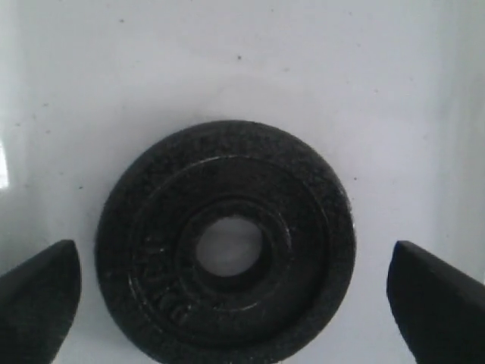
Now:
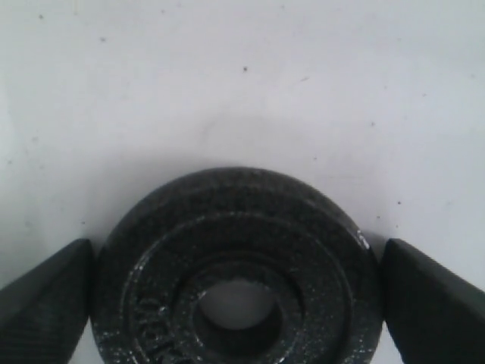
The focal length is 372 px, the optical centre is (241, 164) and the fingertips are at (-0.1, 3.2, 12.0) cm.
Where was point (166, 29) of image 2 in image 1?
[176, 18]
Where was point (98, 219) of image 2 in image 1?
[97, 180]
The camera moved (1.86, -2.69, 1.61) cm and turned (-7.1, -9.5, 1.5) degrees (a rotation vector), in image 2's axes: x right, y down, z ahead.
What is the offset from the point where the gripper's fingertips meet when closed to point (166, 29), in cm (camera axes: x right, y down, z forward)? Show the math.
In image 1: (176, 18)
Lens distortion: small
With the camera's turn undone = (176, 18) rotated by (7.1, 9.5, -1.5) degrees = (232, -34)
Shift in x = 232 − 166 = 66 px
Pixels from centre = 232 − 241 = -9 px
Depth = (focal length × move right − pixels from centre × move ahead) / shift = (372 × 1.86 − (-9) × 1.61) / 66 = (691.92 − (-14.49)) / 66 = 706.41 / 66 = 10.7 cm
Right of the camera = (x − centre x) × depth / focal length = (166 − 241) × 10.7 / 372 = -2.2 cm
Down from the camera = (y − centre y) × depth / focal length = (29 − 164) × 10.7 / 372 = -3.9 cm
From the fingertips = (right, down, depth) − fingertips = (-2.2, -3.9, 10.7) − (-0.1, 3.2, 12.0) = (-2.1, -7.1, -1.3) cm
Between the fingers? no
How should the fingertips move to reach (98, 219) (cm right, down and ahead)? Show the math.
In image 1: (97, 180)
Lens distortion: small
With the camera's turn undone = (97, 180) rotated by (7.1, 9.5, -1.5) degrees = (164, 137)
Shift in y = 137 − 219 = -82 px
Pixels from centre = 137 − 164 = -27 px
Depth = (focal length × move down − pixels from centre × move ahead) / shift = (372 × (-2.69) − (-27) × 1.61) / (-82) = (-1000.68 − (-43.47)) / (-82) = -957.21 / (-82) = 11.7 cm
Right of the camera = (x − centre x) × depth / focal length = (98 − 241) × 11.7 / 372 = -4.5 cm
Down from the camera = (y − centre y) × depth / focal length = (219 − 164) × 11.7 / 372 = 1.7 cm
From the fingertips = (right, down, depth) − fingertips = (-4.5, 1.7, 11.7) − (-0.1, 3.2, 12.0) = (-4.4, -1.5, -0.3) cm
Between the fingers? maybe
